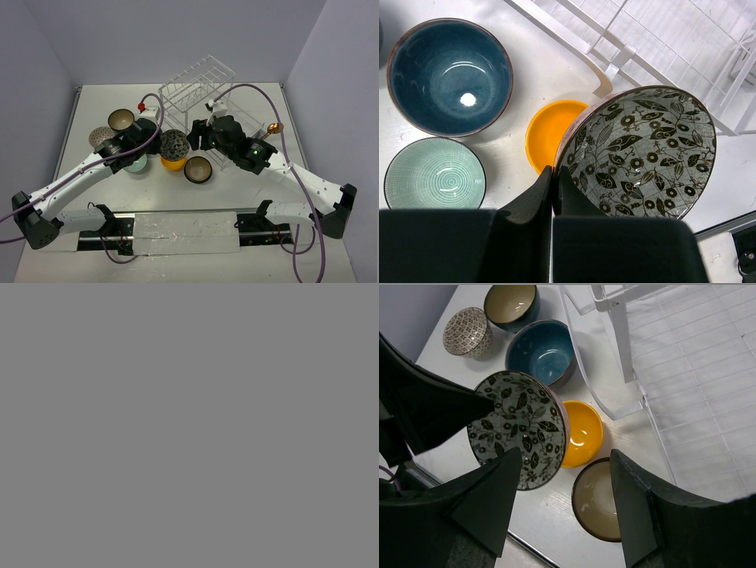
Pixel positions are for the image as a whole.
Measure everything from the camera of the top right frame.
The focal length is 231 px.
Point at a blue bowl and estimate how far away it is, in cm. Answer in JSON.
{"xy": [450, 77], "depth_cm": 32.1}
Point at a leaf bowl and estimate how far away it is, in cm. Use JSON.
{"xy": [644, 153], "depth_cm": 19.0}
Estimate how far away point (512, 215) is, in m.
0.072
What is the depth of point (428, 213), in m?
0.034
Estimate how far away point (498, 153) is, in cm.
33.8
